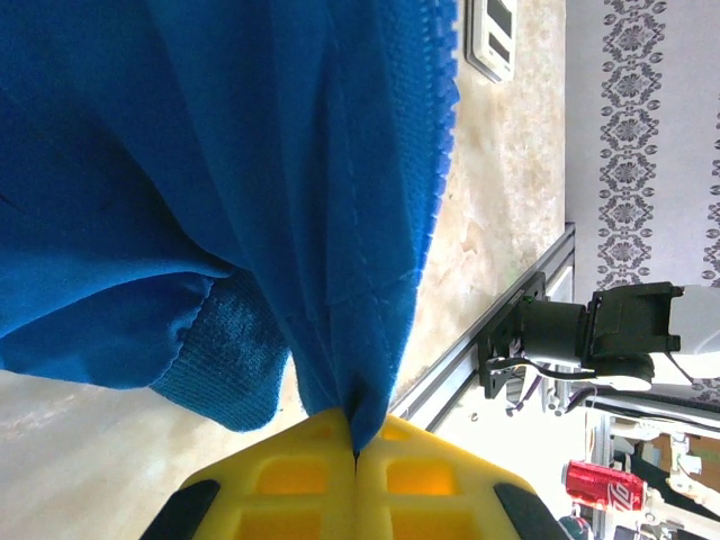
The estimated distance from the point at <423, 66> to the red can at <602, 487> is 84 cm.
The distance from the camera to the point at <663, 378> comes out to 36 cm.
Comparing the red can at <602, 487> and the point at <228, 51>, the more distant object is the red can at <602, 487>.
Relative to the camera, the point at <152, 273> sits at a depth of 12 cm.
